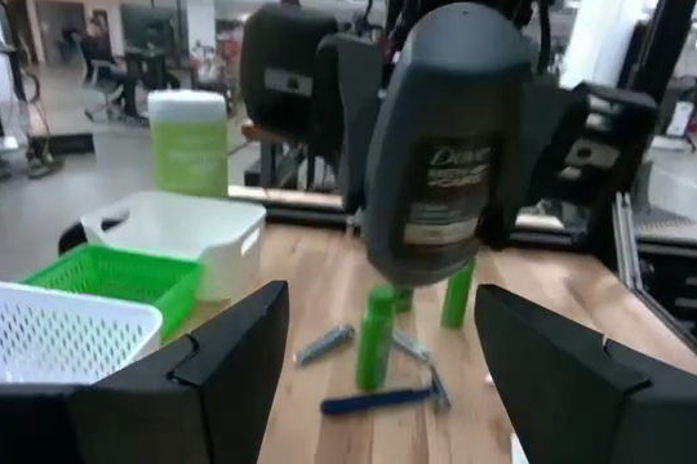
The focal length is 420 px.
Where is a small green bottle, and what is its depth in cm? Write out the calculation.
Pixel: (377, 320)
Opposite edges: (359, 335), (391, 339)
Size in pixels = √((391 − 359)² + (339 − 335)²) = 32 px
True size ≈ 2.9 cm
Distance = focal length × true size / size in pixels = 420 × 2.9 / 32 = 38.1 cm
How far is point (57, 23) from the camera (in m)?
4.043
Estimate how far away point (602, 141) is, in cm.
19.5
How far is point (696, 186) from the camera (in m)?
3.121
